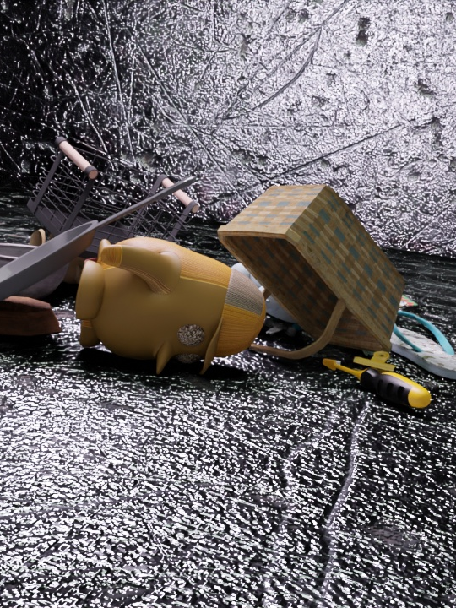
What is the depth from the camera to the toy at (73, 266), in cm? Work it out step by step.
Edge pixels: (30, 237), (80, 275)
Actual size across the view ~ 10.6 cm
Size in pixels = sqrt((80 - 30)**2 + (275 - 237)**2) = 63 px
Focal length ~ 770 px
Depth = focal length * actual size / size in pixels = 770 * 10.6 / 63 = 129.6 cm
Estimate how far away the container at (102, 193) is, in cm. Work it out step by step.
Edge pixels: (39, 184), (177, 236)
Actual size across the view ~ 24.0 cm
Size in pixels = sqrt((177 - 39)**2 + (236 - 184)**2) = 147 px
Depth = focal length * actual size / size in pixels = 770 * 24.0 / 147 = 125.7 cm
